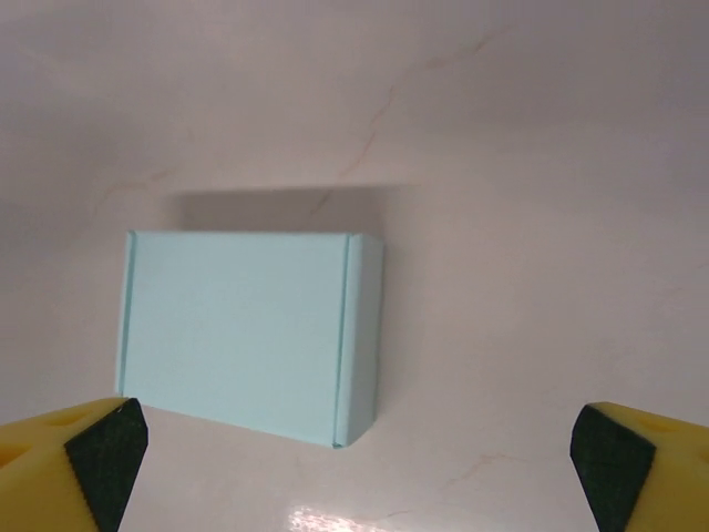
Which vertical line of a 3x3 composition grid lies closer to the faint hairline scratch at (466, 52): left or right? right
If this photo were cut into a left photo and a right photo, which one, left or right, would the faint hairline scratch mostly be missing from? left
